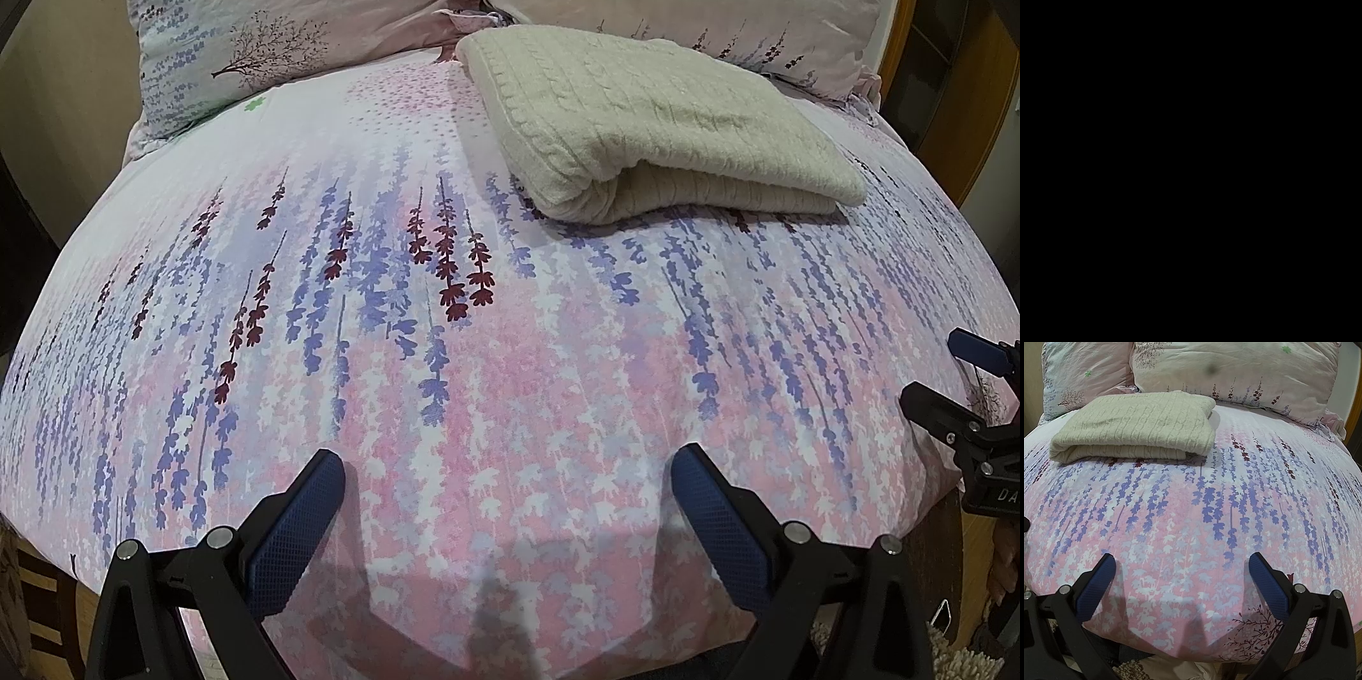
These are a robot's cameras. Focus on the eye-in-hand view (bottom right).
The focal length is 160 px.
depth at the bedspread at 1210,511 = 5.7 inches
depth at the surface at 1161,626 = 3.5 inches
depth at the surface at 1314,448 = 10.2 inches
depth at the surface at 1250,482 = 6.8 inches
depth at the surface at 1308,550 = 5.0 inches
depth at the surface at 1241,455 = 8.0 inches
